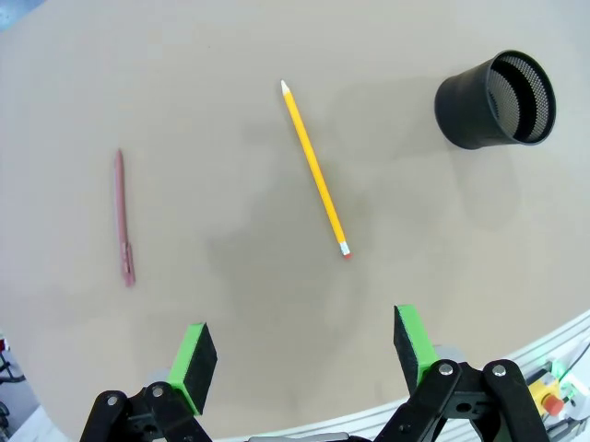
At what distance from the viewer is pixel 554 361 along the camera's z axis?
527 millimetres

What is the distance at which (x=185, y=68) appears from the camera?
295mm

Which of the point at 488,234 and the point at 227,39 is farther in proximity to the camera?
the point at 488,234

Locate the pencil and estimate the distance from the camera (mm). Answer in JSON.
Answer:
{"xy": [314, 168], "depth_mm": 313}

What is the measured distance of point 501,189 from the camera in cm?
33.0

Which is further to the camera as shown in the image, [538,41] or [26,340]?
[26,340]

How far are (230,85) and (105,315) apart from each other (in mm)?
286

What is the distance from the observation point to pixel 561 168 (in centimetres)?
32.9

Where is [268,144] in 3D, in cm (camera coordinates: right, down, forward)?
(-2.8, -8.1, 31.2)

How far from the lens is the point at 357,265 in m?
0.336

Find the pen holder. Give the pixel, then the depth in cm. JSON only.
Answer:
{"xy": [498, 98], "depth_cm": 27.8}

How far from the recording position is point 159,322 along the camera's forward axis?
336 millimetres

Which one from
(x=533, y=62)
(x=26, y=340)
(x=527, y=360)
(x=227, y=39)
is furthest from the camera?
(x=527, y=360)

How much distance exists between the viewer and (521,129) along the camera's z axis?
262 millimetres

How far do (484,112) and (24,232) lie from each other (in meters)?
0.500

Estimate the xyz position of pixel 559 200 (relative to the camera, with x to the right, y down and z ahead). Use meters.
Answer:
(0.334, -0.037, 0.336)

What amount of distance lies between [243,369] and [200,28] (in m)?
0.369

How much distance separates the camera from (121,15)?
10.95 inches

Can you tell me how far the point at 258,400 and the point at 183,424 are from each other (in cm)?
31.1
